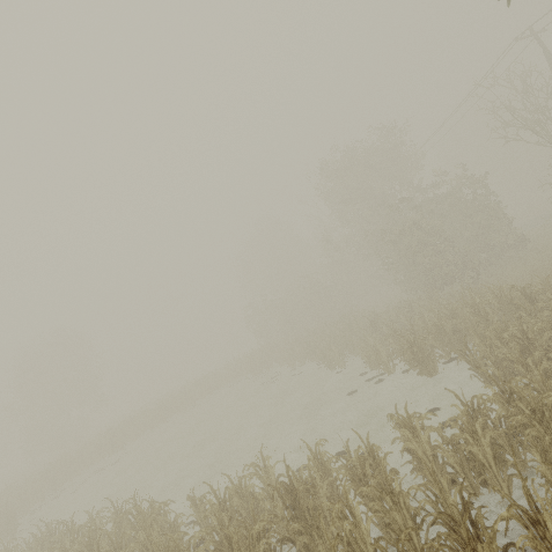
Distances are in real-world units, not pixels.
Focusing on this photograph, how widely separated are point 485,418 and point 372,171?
25.4 m

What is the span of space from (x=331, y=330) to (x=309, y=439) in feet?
40.5

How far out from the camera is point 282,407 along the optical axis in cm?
2125

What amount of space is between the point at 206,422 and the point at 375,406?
15217 millimetres

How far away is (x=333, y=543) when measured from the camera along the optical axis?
15.6 feet

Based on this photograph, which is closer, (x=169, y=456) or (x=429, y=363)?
(x=429, y=363)

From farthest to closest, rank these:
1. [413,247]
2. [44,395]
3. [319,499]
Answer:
[44,395] → [413,247] → [319,499]

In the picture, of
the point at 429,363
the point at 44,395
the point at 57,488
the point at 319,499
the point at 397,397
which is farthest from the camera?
the point at 44,395

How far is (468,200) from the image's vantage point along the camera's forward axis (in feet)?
77.4

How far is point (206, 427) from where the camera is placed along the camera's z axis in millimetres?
25191

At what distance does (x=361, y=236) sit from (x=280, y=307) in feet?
39.1

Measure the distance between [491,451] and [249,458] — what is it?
455 inches

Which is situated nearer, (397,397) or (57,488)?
(397,397)

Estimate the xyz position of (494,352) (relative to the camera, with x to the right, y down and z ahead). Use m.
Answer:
(6.05, 2.07, 10.84)

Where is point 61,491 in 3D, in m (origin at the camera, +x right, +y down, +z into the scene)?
(-15.04, 14.96, 26.44)

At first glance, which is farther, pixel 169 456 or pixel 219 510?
pixel 169 456

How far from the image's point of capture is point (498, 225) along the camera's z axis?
23.5 metres

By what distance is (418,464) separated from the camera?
883 cm

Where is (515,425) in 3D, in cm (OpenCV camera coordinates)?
(447, 276, 744)

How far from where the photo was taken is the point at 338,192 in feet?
101

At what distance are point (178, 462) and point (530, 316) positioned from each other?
18215mm

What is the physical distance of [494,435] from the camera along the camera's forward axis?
760 centimetres
